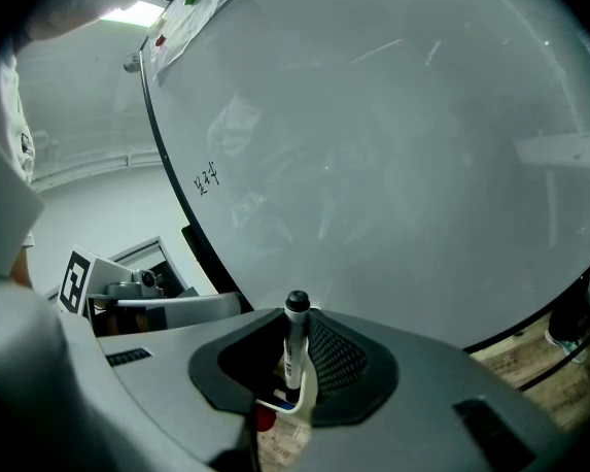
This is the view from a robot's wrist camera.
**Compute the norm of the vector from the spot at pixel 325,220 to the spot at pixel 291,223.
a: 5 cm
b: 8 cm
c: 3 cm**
c

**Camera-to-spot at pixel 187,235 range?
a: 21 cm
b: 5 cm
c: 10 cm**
a

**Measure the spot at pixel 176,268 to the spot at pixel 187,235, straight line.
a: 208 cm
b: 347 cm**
a

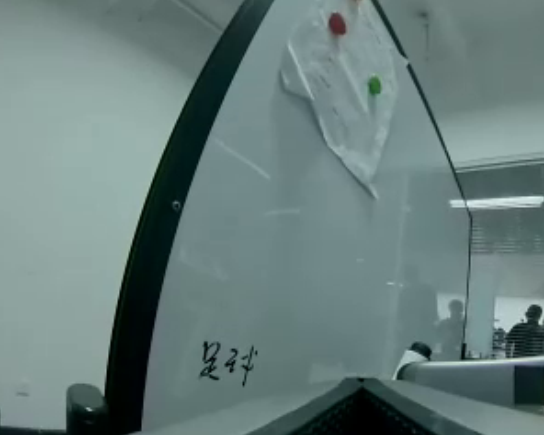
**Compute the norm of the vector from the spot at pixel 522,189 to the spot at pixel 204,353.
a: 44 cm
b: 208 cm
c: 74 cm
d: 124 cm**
b

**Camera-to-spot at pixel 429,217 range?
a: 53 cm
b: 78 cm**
a

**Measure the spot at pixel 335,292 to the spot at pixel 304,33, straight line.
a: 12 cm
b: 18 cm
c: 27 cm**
c

